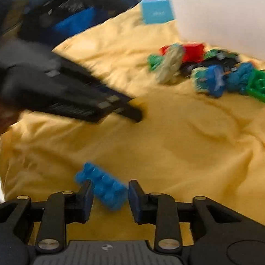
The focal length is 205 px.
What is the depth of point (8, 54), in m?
0.16
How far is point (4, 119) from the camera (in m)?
0.19
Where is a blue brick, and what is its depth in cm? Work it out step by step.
Position in the image: (103, 188)
Opposite edges: (83, 168), (124, 202)
Size in the image = sqrt((124 - 83)^2 + (202 - 168)^2) = 53 px
True size ≈ 4.7 cm
Depth = focal length * true size / size in the image = 205 * 4.7 / 53 = 18.2 cm
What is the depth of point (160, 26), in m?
0.40
